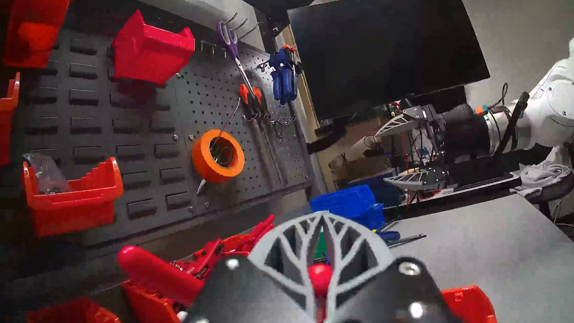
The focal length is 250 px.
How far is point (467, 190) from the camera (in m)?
0.910
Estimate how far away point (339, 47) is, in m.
0.731
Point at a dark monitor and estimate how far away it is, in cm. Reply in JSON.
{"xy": [369, 51], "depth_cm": 73.8}
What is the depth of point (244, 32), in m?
1.017
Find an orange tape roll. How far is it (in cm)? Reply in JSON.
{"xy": [211, 171], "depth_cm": 49.5}
